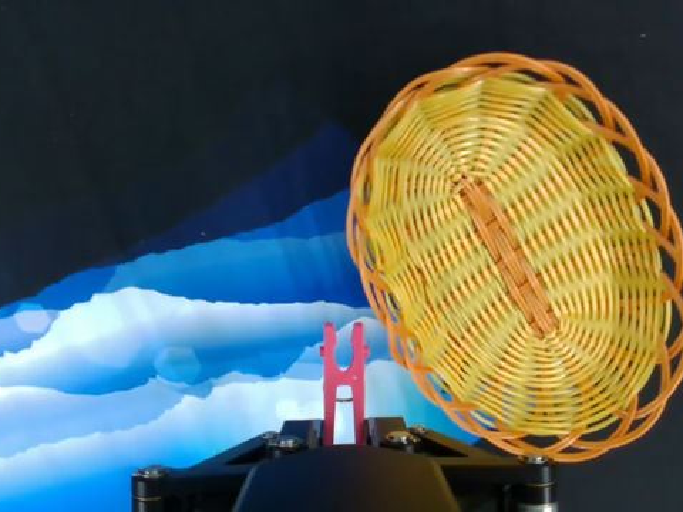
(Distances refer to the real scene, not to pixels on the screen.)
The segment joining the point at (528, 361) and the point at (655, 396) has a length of 7.2 centimeters.
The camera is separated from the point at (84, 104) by 32.0 centimeters.
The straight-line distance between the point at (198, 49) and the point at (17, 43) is 8.5 centimeters.
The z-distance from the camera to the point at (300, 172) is 33.4 centimeters.
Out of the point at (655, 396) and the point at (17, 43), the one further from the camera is the point at (655, 396).
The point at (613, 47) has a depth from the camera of 31.4 centimeters.
